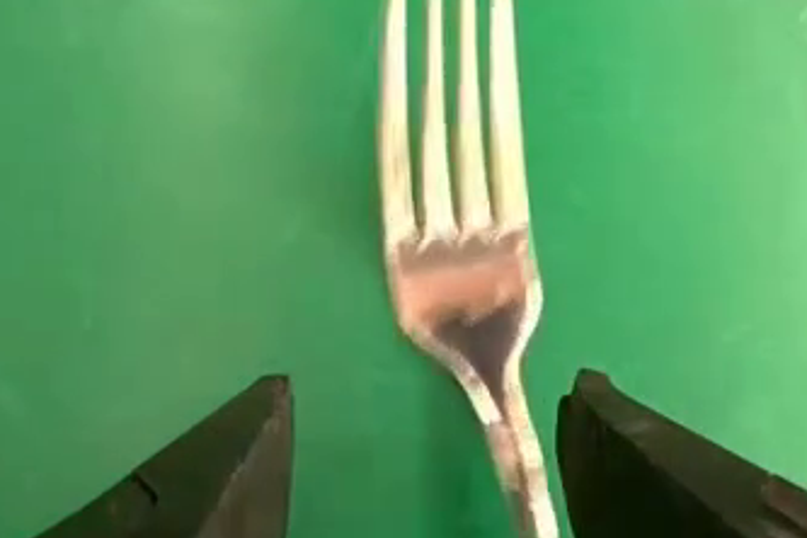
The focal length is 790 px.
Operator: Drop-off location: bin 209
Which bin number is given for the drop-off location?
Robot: Bin 209
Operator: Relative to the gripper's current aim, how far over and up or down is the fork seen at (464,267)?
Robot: 5 mm to the right / 12 mm up
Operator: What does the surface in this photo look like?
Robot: Plain, smooth and green
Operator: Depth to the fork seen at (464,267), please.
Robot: about 132 mm
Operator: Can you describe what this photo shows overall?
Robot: A shiny metal fork with four tines lies on a plain green surface, with its tines pointing toward the top of the view. Two dark gripper fingers reach in from the bottom corners, one on each side of the fork's handle.
